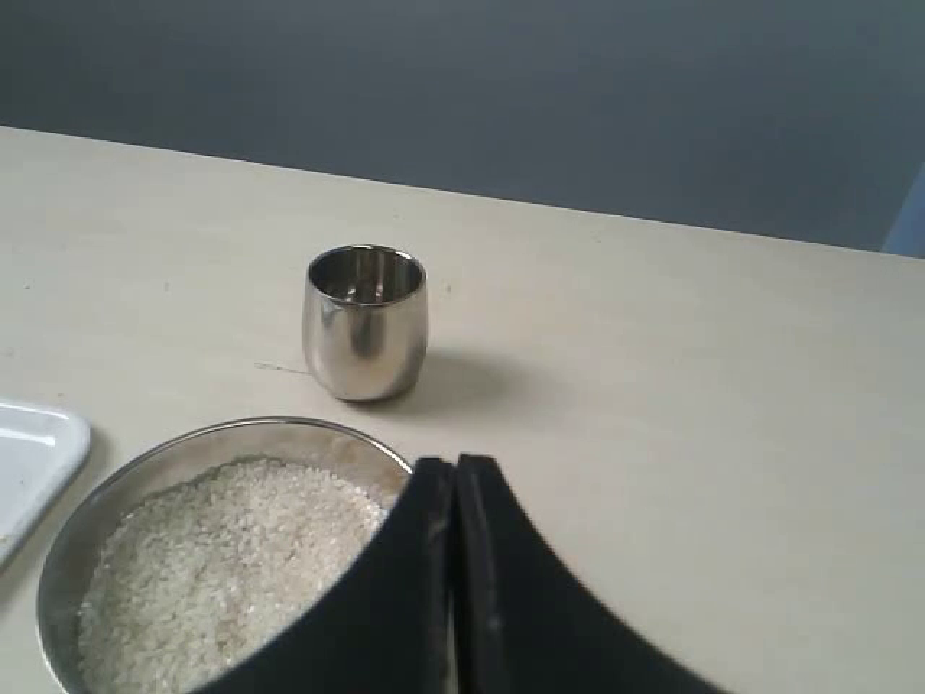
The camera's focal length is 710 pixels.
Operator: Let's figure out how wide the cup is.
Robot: Just about 2.7 inches.
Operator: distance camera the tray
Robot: It's 14.5 inches away.
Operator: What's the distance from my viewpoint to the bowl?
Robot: Roughly 10.4 inches from the viewpoint.
